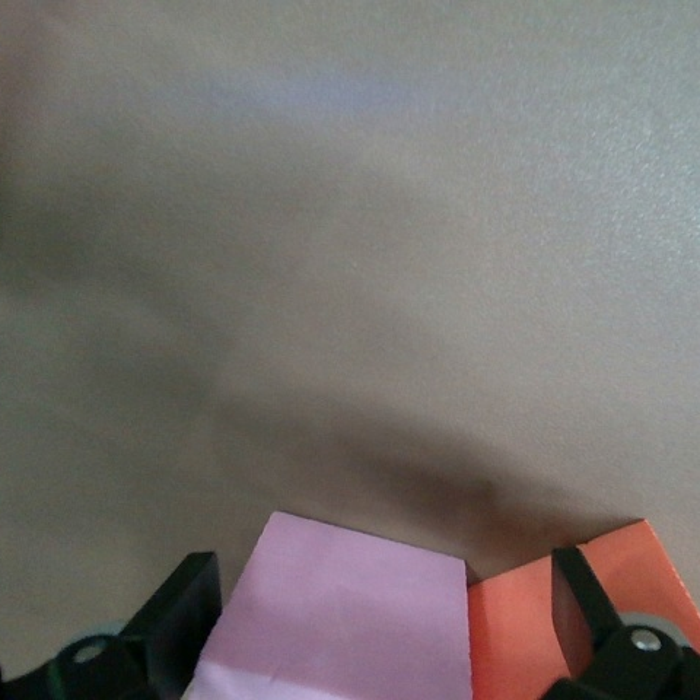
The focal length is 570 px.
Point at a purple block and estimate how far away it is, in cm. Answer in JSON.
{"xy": [339, 613], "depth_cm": 14.1}
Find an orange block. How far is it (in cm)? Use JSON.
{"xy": [516, 656], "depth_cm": 14.9}
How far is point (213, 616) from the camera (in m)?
0.145
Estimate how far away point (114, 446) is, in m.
0.170
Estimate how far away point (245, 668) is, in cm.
11.9
